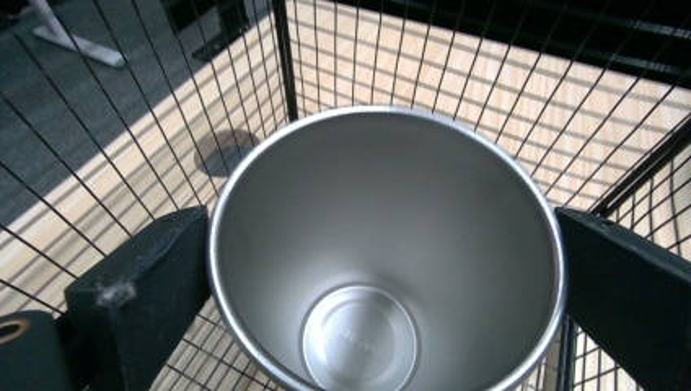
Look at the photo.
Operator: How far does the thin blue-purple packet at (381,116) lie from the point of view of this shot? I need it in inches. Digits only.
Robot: no thin blue-purple packet visible
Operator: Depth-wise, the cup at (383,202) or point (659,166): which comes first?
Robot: cup at (383,202)
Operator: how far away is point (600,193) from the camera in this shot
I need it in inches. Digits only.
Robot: 9.9
